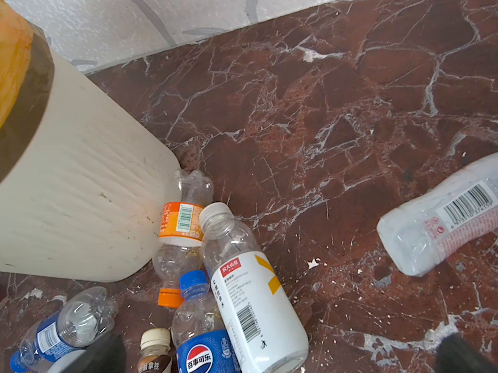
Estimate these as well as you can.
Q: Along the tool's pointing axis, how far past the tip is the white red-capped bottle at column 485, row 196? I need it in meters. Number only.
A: 0.16
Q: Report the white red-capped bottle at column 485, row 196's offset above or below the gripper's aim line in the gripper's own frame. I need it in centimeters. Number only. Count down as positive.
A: 5
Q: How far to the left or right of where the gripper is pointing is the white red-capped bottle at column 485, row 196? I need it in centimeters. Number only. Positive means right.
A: 17
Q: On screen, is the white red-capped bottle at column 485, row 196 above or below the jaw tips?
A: above
